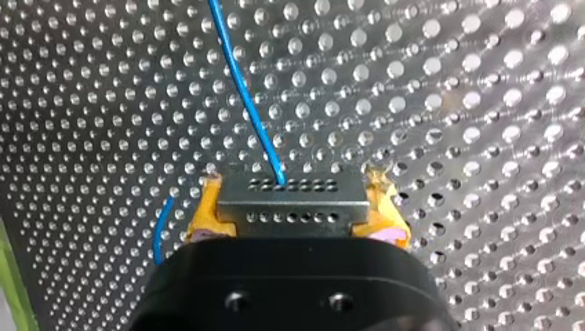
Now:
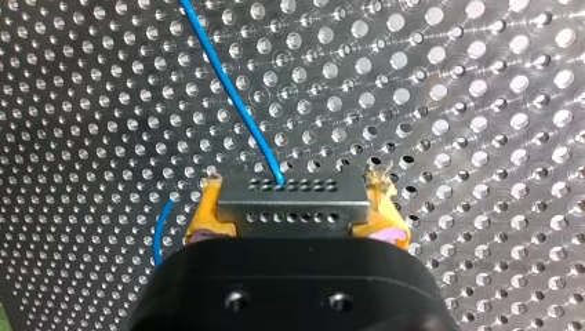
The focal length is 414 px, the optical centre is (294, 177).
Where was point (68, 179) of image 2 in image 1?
[72, 170]
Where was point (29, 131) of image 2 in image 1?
[37, 121]
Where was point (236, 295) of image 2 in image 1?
on the gripper
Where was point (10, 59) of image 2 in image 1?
[23, 51]
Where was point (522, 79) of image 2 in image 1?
out of view
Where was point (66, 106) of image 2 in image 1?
[74, 99]
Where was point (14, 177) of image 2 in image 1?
[21, 165]
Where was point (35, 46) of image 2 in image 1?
[47, 40]
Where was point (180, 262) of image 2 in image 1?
on the gripper
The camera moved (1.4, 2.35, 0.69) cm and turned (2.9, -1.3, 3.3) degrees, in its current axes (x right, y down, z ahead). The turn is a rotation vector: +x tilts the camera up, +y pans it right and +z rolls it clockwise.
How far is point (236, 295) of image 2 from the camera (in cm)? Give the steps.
In image 1: it moves with the camera, so can't triangulate
Depth ≈ 7.6 cm
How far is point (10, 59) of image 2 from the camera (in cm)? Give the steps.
In image 1: (23, 51)
Lens distortion: small
Corrected for the turn = (23, 51) rotated by (-2.9, 1.3, -3.3) degrees = (34, 90)
Shift in y = 90 - 59 = 31 px
Pixels from centre = 90 - 177 = -87 px
Depth = (focal length * move down - pixels from centre * move ahead) / shift = (414 * 2.35 - (-87) * 0.69) / 31 = (972.9 - (-60.03)) / 31 = 1032.93 / 31 = 33.3 cm
